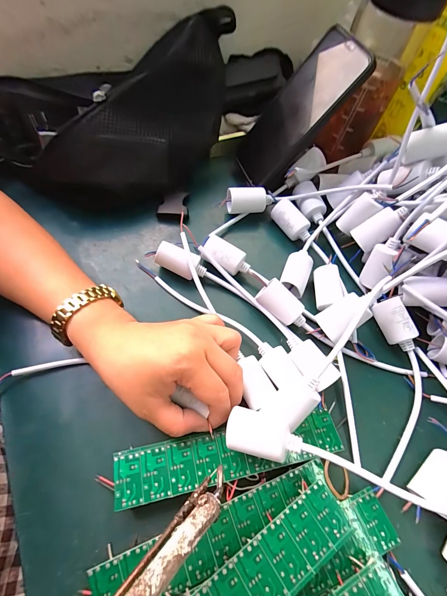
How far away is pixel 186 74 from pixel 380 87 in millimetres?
214

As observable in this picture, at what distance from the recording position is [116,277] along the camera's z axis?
12.07 inches

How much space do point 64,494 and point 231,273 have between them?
0.243 meters

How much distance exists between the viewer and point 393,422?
0.261 meters

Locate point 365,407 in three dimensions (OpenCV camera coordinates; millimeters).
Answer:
(134, 104, 264)

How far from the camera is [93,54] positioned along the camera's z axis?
0.326 m

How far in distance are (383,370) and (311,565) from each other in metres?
0.178

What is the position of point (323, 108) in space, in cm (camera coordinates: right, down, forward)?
(10.1, -19.1, 29.7)

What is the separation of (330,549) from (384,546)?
5.1 cm

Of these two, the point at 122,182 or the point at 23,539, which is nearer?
the point at 23,539

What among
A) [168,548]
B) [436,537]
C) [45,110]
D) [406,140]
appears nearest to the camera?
[168,548]

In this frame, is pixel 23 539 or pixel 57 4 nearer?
pixel 23 539

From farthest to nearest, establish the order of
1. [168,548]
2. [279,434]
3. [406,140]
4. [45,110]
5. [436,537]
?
1. [45,110]
2. [406,140]
3. [436,537]
4. [279,434]
5. [168,548]

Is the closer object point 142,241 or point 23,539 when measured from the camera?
point 23,539

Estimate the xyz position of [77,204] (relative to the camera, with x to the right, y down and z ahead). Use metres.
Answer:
(-0.169, -0.108, 0.328)

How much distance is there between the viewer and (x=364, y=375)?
0.278 meters

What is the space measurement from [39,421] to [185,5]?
1.540ft

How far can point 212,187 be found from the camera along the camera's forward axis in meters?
0.390

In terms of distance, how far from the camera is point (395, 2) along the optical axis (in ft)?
0.901

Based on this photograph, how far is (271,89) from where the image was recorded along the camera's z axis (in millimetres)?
382

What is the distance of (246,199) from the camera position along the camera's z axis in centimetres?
33.8

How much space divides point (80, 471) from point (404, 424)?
0.289 m

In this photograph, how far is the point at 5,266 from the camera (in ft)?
0.779
